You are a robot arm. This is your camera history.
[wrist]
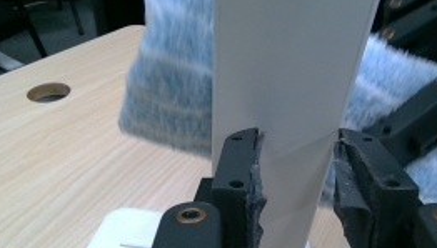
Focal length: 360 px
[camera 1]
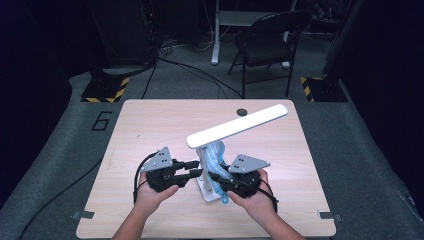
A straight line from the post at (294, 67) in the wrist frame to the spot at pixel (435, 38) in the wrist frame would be 9.6 cm long.
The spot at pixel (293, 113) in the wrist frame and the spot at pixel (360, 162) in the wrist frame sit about 2.4 cm from each other.
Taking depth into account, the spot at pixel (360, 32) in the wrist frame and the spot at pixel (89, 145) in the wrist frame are 36.9 cm apart.
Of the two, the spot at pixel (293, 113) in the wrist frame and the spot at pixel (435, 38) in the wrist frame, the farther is the spot at pixel (435, 38) in the wrist frame.
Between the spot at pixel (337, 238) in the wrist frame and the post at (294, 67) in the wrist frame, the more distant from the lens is the spot at pixel (337, 238) in the wrist frame.
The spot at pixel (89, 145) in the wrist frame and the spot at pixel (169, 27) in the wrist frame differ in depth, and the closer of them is the spot at pixel (169, 27) in the wrist frame.
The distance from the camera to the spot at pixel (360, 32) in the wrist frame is 8.3 cm.
